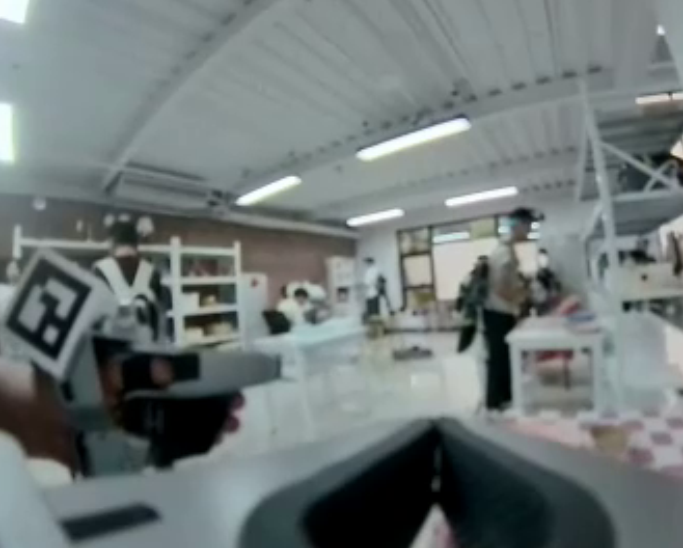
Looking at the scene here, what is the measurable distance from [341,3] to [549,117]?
2.59 m

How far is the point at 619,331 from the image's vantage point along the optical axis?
899mm

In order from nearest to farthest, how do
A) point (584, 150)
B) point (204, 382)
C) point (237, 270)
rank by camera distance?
point (204, 382), point (584, 150), point (237, 270)

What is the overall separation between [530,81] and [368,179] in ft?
9.94

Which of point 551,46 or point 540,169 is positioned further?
point 540,169

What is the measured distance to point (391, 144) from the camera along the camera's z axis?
2887 millimetres

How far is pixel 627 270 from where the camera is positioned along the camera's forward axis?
0.93 meters

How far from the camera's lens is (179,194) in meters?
4.46

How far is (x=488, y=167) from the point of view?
424.4 cm

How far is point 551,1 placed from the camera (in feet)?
4.25

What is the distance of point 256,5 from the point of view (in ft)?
5.08

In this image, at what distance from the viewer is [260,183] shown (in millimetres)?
4507

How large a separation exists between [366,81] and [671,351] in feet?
9.98

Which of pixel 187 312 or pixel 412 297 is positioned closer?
pixel 187 312

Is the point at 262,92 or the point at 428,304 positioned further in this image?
the point at 428,304

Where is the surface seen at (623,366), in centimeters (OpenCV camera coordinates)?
(109.7, 39.6, 88.2)

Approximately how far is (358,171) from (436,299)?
7.861 ft

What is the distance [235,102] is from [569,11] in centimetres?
289.2

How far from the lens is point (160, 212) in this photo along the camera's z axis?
468.3cm

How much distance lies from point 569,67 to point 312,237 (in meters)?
5.28

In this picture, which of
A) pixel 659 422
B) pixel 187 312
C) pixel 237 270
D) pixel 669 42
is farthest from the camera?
pixel 237 270

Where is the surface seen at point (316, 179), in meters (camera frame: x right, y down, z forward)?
(-0.426, -1.470, 4.894)

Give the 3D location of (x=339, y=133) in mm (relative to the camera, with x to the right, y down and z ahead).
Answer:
(-78, -1593, 3446)
